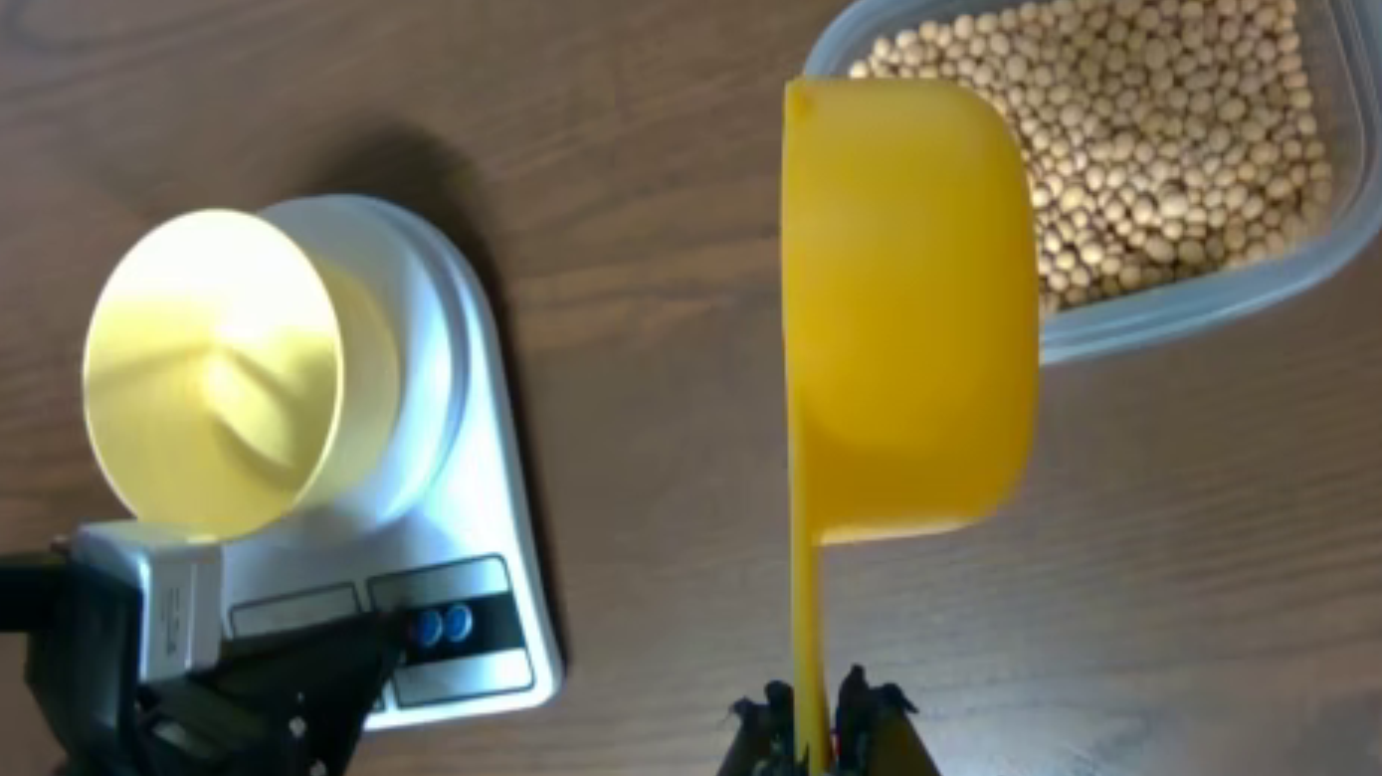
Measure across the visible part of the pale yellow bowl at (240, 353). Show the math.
Actual size ≈ 11.9 cm
Edges: (99, 300), (362, 475)
Apparent size = √((362 − 99)² + (475 − 300)²) = 316 px
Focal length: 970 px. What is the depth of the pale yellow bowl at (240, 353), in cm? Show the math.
Depth = focal length × actual size ÷ apparent size = 970 × 11.9 ÷ 316 = 36.5 cm
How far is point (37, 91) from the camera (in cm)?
48.5
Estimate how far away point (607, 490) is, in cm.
38.6
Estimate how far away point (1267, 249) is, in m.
0.274
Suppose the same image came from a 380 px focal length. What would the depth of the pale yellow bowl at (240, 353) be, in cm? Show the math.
Depth = focal length × actual size ÷ apparent size = 380 × 11.9 ÷ 316 = 14.3 cm
